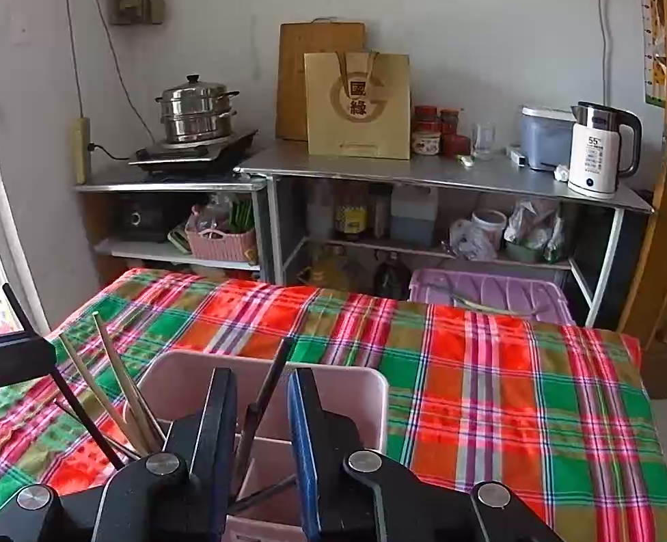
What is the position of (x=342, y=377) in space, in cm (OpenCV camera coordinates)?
(0.6, 6.5, 25.3)

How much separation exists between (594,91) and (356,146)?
3.036ft

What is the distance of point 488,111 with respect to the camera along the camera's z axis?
133.4 cm

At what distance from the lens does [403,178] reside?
3.541 ft

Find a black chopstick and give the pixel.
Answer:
(275, 371)

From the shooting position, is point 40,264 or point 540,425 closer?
point 540,425

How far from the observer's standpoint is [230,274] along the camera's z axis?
4.417 ft

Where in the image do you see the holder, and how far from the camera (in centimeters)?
[350, 398], 25.3 centimeters

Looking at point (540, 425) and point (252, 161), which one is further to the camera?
point (252, 161)

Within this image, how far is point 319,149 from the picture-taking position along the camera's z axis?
126.0 centimetres

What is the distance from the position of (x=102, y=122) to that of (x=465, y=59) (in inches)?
52.51

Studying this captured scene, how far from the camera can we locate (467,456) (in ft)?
1.127

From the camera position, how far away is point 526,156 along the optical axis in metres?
1.232

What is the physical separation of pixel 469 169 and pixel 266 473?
1118 mm

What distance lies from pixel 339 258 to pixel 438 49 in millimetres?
857

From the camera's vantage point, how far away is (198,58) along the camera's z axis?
1454 mm

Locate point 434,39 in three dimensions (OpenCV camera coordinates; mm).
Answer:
(379, -788, 1271)

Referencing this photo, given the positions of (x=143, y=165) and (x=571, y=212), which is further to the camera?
(x=571, y=212)

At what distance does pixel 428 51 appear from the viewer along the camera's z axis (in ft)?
4.251
